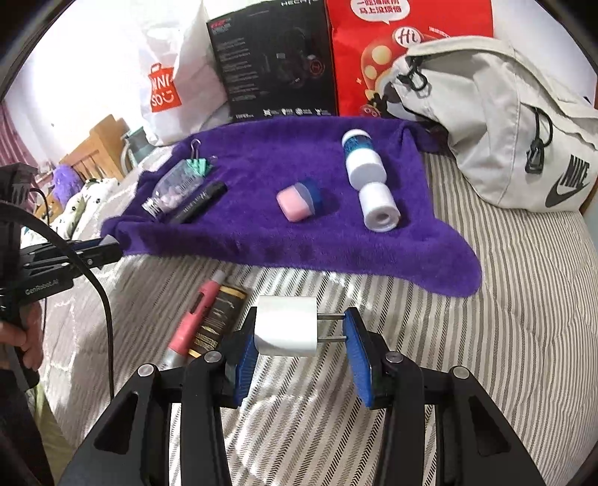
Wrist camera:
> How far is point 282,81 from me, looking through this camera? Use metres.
0.298 metres
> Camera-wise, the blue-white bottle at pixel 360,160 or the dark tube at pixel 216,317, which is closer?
the dark tube
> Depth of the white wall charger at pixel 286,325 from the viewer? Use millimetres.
99 millimetres
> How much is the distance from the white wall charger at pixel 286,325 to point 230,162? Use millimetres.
269 millimetres
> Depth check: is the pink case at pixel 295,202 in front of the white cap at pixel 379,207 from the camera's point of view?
no
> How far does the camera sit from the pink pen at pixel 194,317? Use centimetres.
15.3 centimetres
